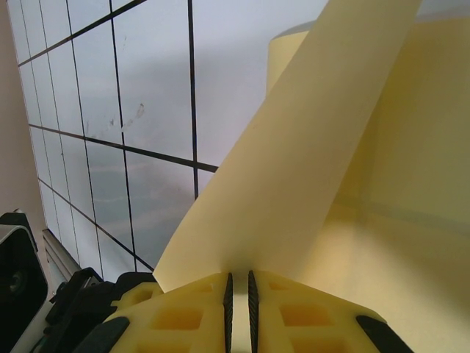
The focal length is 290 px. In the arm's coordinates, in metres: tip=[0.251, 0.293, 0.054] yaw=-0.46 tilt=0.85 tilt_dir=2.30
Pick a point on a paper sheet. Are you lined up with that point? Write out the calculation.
Paper sheet: at (257, 217)
Spot straight below the gripper: (248, 282)
Gap right in the picture ≈ 0.000 m
Gap up in the picture ≈ 0.021 m
Picture right, in the arm's axes = (cos(yaw), sin(yaw)) = (cos(-0.46), sin(-0.46)) = (0.896, -0.444)
Picture up, in the arm's axes = (-sin(yaw), cos(yaw)) = (0.444, 0.896)
Move = gap right × picture right + gap up × picture up = 0.000 × (0.896, -0.444) + 0.021 × (0.444, 0.896) = (0.009, 0.019) m
New position = tip + move = (0.251, 0.293) + (0.009, 0.019) = (0.260, 0.312) m
Distance to move = √(0.009² + 0.019²) = 0.021 m
Lined up (within 0.02 m)? 0.021 ≥ 0.02, so no
